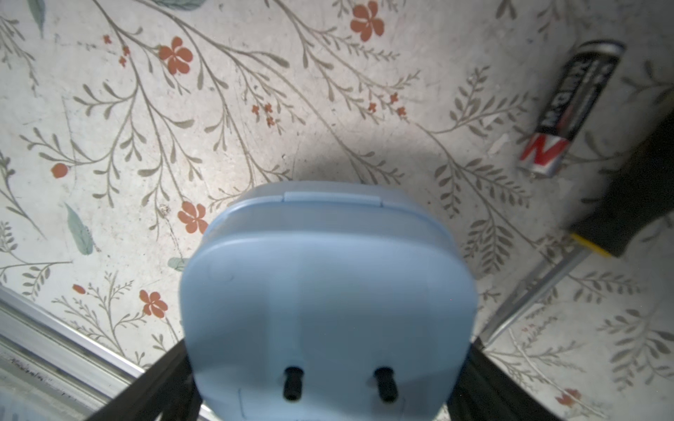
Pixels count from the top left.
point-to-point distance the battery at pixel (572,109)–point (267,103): 124 millimetres
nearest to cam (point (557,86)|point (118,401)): Point (118,401)
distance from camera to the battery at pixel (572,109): 90 millimetres
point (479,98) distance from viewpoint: 103 millimetres
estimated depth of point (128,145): 123 millimetres
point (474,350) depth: 77 millimetres
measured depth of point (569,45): 96 millimetres
